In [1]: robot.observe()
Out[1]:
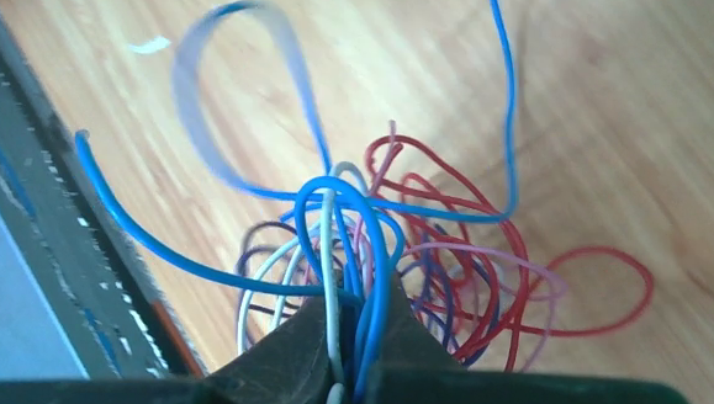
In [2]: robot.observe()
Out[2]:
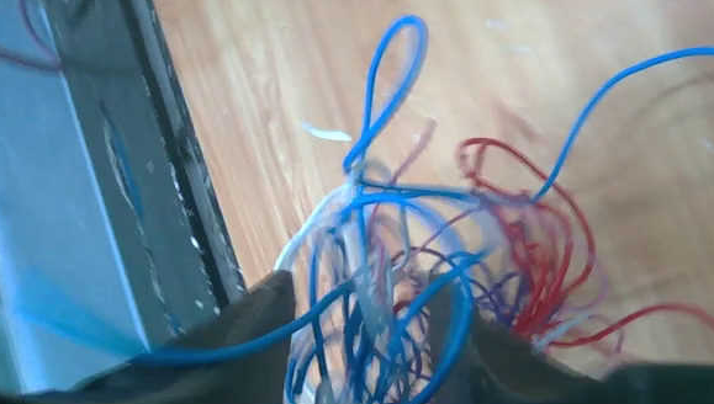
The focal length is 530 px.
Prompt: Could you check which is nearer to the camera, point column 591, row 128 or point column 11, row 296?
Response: point column 591, row 128

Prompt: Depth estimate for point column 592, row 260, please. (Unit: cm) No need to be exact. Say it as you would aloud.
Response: eighteen centimetres

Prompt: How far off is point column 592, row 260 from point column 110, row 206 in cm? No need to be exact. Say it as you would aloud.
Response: thirty-nine centimetres

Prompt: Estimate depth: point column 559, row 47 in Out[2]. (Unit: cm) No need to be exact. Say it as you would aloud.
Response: eighteen centimetres

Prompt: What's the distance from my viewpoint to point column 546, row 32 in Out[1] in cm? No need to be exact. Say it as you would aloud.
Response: fourteen centimetres

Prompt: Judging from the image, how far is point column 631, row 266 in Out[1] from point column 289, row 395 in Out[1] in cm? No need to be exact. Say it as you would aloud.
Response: eleven centimetres

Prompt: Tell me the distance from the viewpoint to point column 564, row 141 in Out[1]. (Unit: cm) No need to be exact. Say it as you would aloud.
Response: fourteen centimetres

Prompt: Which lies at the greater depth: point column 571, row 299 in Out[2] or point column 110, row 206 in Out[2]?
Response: point column 110, row 206 in Out[2]

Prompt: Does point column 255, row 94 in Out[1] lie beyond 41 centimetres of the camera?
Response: no

